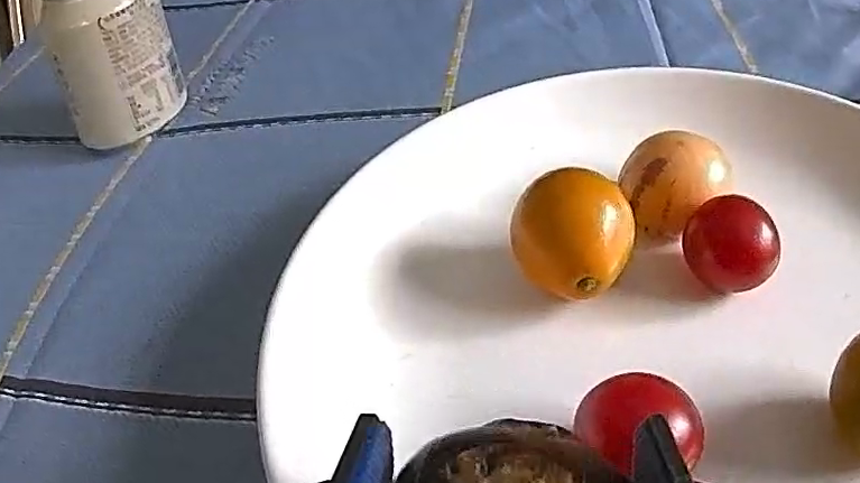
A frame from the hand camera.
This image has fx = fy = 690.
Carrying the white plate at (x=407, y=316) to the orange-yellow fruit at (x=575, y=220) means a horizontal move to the right in the frame.
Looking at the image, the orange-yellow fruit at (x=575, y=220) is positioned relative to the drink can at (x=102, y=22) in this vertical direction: down.
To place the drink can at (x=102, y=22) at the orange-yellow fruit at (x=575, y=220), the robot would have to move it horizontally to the right in the image.
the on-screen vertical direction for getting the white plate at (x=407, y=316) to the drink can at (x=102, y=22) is up
